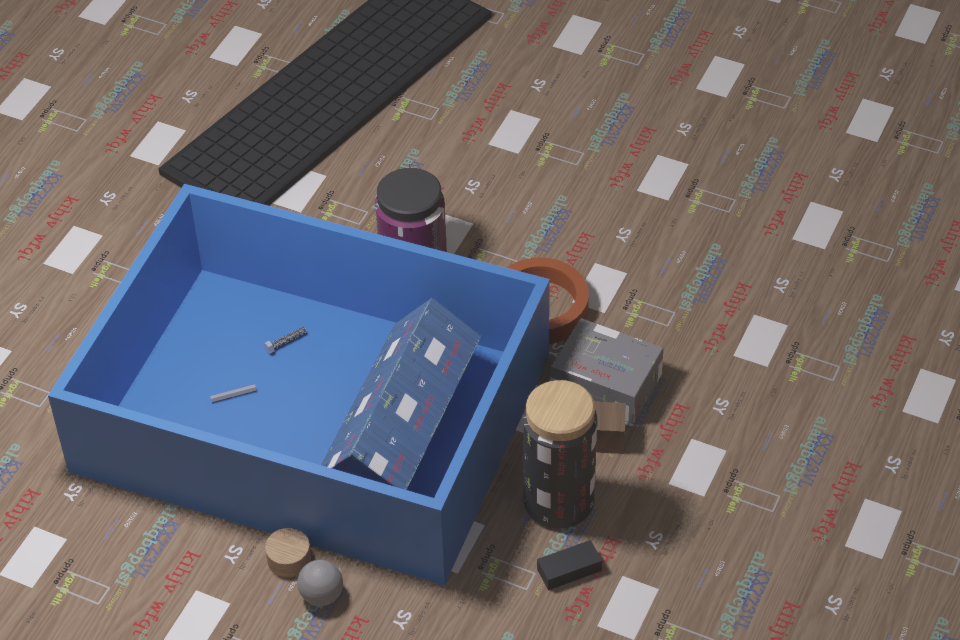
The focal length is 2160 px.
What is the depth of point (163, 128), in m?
2.461
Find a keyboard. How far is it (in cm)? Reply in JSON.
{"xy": [323, 97], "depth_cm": 246.5}
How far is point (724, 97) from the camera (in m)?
2.479
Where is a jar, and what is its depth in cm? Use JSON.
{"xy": [559, 454], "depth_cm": 198.9}
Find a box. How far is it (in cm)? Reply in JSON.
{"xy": [610, 366], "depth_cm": 215.9}
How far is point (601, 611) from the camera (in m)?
2.020
